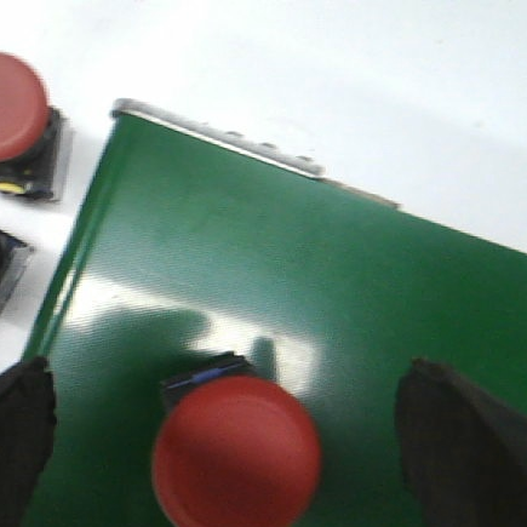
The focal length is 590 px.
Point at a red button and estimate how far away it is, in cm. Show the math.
Pixel: (236, 457)
Endpoints: (153, 462), (320, 462)
Span in the image = 320 - 153 = 167 px
True span ≈ 4.0 cm
Distance = focal length * true span / span in the image = 590 * 4.0 / 167 = 14.1 cm
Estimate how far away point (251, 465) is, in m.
0.139
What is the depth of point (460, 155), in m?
0.298
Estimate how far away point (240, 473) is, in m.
0.139
